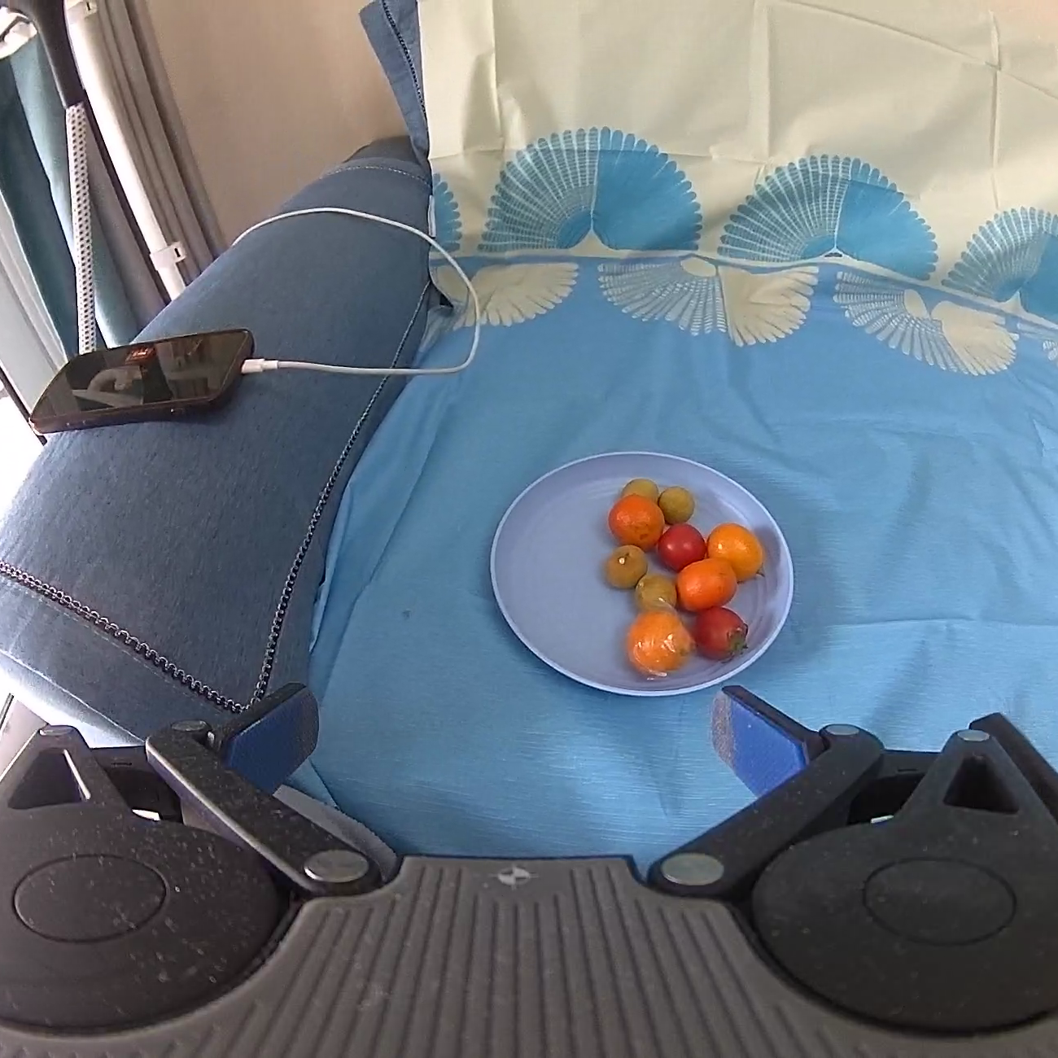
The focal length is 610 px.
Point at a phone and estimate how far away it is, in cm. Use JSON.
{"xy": [167, 376], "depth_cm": 32.6}
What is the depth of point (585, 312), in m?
0.62
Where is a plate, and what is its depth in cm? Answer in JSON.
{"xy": [551, 545], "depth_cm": 41.7}
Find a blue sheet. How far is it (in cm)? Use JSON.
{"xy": [985, 531], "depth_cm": 39.1}
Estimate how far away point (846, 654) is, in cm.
34.5
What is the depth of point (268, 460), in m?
0.36
